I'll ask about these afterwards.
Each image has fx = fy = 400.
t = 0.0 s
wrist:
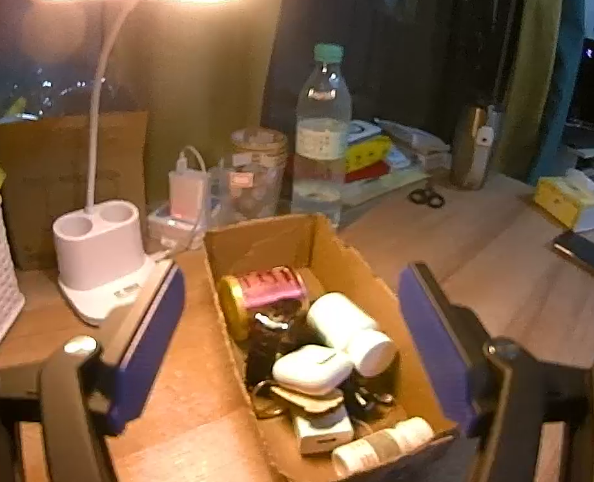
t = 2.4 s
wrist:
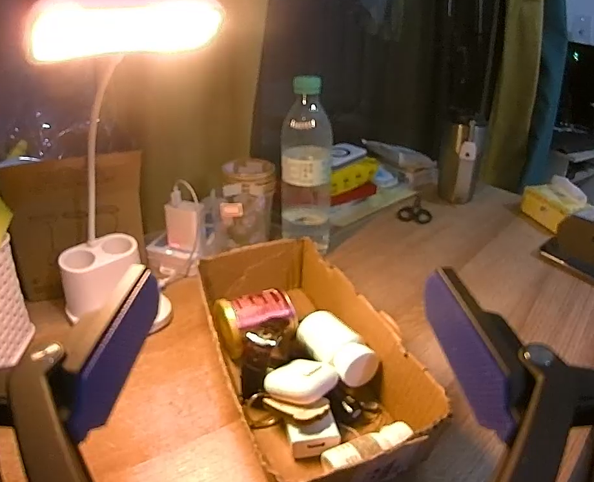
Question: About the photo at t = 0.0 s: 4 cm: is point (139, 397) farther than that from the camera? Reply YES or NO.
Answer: YES

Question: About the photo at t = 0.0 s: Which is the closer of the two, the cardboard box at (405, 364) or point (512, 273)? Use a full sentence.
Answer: Between the cardboard box at (405, 364) and point (512, 273), the lens is nearest to the cardboard box at (405, 364).

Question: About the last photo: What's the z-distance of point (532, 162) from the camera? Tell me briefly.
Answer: The z-distance from the camera to point (532, 162) is 110.0 cm.

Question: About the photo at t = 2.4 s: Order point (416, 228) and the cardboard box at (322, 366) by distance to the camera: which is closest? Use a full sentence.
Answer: Between point (416, 228) and the cardboard box at (322, 366), the one closer to the camera is the cardboard box at (322, 366).

